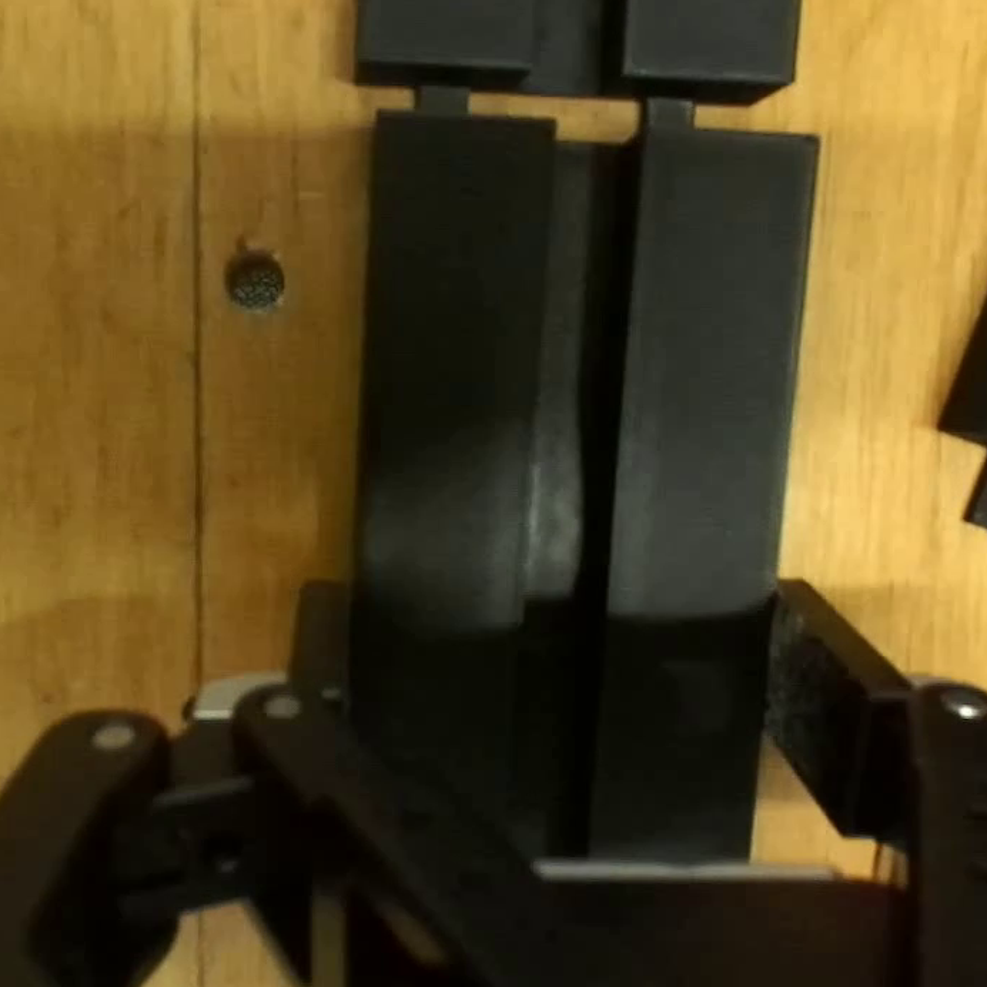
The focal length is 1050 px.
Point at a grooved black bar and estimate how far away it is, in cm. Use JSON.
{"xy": [722, 180], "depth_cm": 15.0}
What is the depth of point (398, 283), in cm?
14.7
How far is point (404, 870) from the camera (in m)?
0.09
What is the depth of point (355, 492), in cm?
16.8
